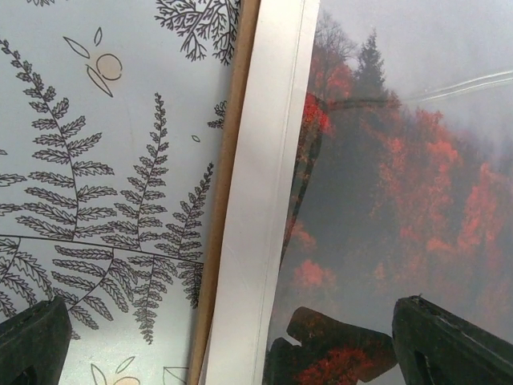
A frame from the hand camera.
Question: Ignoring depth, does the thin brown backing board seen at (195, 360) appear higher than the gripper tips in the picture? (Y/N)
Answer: N.

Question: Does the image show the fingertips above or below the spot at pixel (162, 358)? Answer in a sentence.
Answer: In the image, the fingertips are above the spot at pixel (162, 358).

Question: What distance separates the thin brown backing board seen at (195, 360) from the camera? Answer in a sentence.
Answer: It's 12.1 cm away.

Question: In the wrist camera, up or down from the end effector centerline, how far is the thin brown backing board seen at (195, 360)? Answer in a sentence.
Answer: Move 3.3 cm down.

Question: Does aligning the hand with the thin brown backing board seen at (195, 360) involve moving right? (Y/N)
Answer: N.

